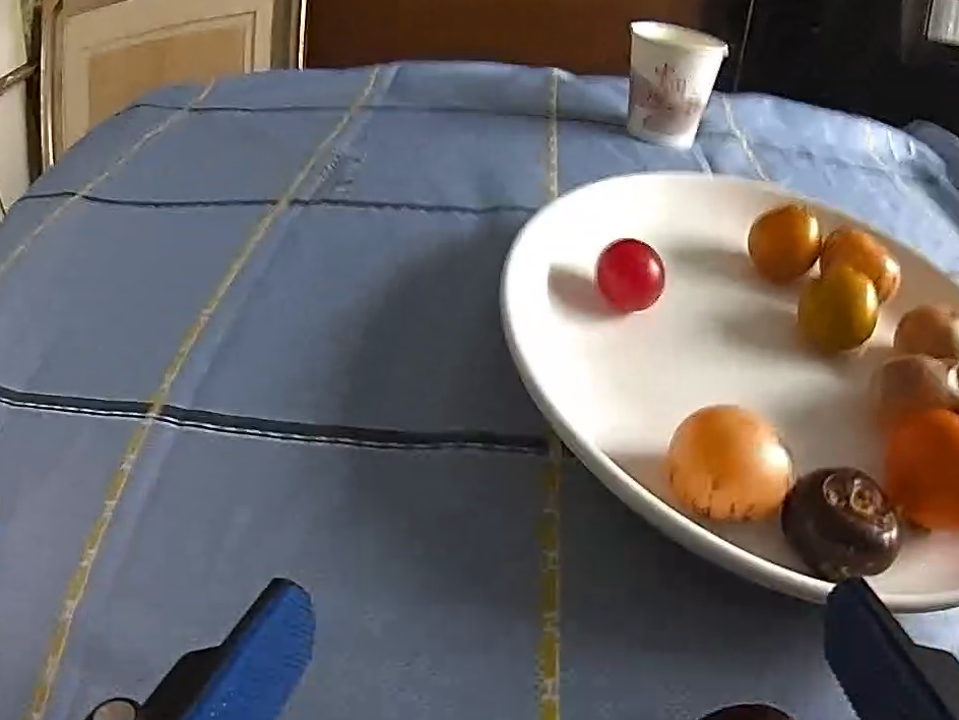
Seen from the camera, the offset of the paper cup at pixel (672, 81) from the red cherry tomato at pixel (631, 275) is 48 mm to the right, 179 mm up and 145 mm forward.
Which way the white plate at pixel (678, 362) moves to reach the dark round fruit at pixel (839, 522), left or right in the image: right.
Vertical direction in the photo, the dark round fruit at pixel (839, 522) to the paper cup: up.
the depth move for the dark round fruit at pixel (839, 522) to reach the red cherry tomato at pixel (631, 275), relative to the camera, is farther
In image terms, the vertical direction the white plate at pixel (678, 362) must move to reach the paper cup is up.
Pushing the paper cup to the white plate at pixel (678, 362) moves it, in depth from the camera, closer
